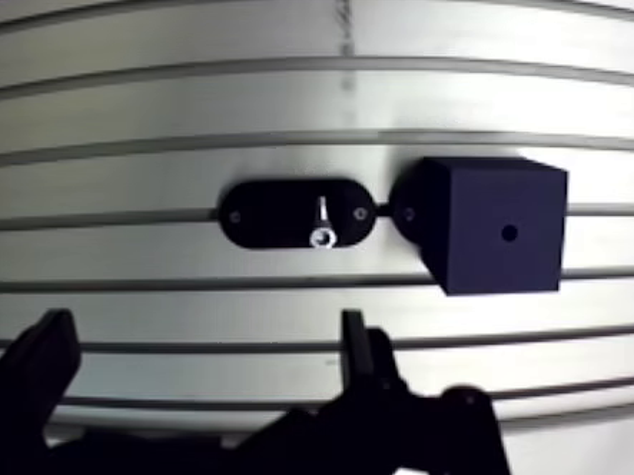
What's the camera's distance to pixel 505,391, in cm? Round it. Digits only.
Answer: 42
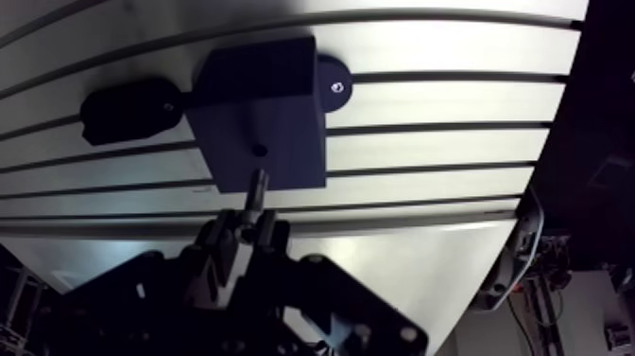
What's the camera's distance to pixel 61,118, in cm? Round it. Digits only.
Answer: 29
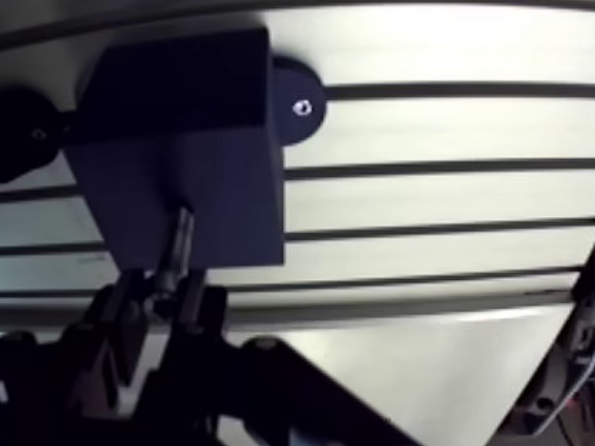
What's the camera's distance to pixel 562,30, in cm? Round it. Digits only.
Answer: 22
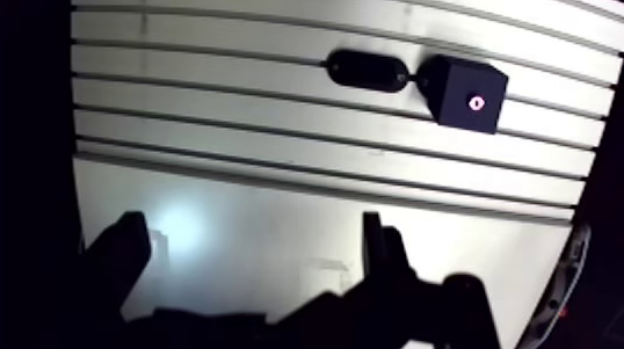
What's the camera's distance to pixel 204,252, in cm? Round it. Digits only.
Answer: 68
